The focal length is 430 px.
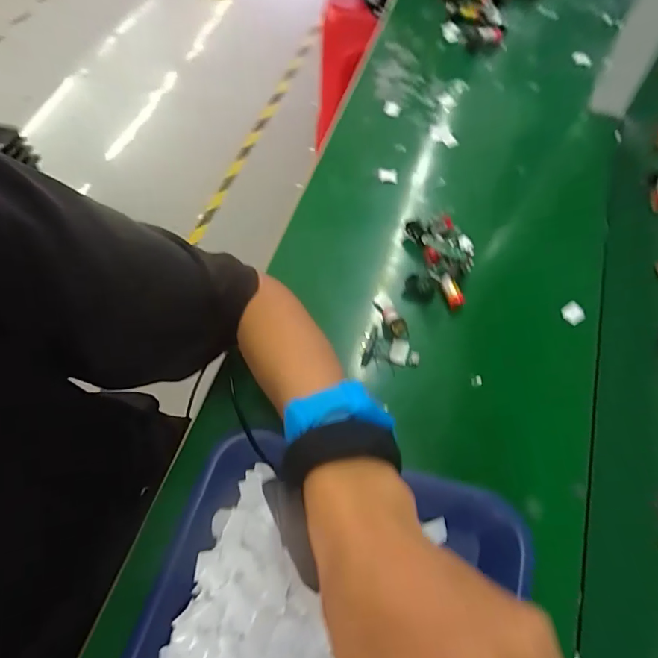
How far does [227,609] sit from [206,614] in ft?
0.049

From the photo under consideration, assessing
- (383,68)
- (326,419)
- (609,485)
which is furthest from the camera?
(609,485)

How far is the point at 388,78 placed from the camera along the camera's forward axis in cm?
59.6

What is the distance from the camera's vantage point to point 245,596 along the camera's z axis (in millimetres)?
304

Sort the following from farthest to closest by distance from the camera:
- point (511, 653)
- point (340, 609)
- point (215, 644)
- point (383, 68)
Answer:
point (383, 68)
point (215, 644)
point (340, 609)
point (511, 653)

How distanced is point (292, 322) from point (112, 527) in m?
0.271

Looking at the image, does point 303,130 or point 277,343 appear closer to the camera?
point 277,343

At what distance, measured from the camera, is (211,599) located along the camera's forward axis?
0.993 ft

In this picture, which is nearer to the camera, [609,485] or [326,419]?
[326,419]

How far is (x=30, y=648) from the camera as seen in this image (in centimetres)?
34.2

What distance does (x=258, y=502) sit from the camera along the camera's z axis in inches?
13.45

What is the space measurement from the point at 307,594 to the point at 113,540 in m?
0.211

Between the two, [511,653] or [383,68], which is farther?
[383,68]

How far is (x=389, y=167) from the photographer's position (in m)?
0.524

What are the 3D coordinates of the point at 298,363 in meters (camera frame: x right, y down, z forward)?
(-0.023, 0.027, 0.329)

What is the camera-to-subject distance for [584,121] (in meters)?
0.570

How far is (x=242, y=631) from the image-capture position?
11.56 inches

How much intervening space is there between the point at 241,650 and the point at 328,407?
0.648 ft

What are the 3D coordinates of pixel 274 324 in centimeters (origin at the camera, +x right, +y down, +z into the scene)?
(-4.0, -0.3, 33.0)

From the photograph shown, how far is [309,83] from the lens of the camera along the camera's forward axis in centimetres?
174.4

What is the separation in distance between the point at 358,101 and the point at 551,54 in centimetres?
34.0

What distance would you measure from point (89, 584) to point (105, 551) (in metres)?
0.028

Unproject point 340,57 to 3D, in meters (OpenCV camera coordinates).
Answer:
(0.037, -0.768, 1.287)
